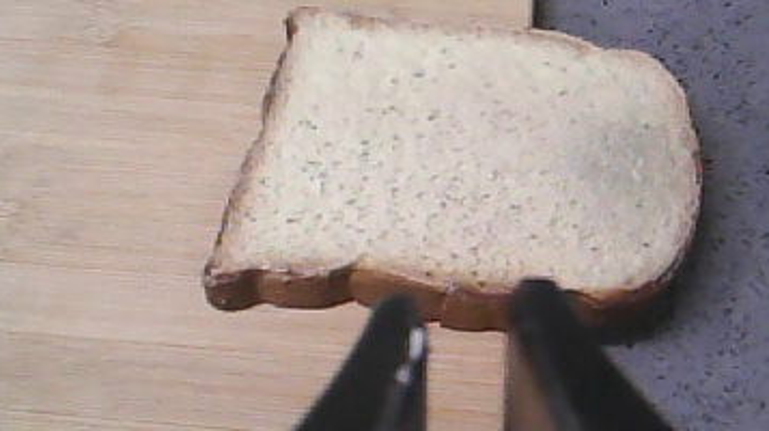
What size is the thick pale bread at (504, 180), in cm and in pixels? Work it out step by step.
Physical size ≈ 13.6 cm
Edge pixels: (249, 156), (699, 199)
Apparent size = sqrt((699 - 249)^2 + (199 - 156)^2) = 452 px
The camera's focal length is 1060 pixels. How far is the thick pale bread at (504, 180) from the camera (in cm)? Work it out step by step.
Distance from the camera = focal length * physical size / apparent size = 1060 * 13.6 / 452 = 31.9 cm
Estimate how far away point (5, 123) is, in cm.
35.2
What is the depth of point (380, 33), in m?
0.358
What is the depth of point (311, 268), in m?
0.297
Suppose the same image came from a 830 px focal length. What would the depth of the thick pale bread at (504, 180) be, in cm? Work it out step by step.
Distance from the camera = focal length * physical size / apparent size = 830 * 13.6 / 452 = 25.0 cm
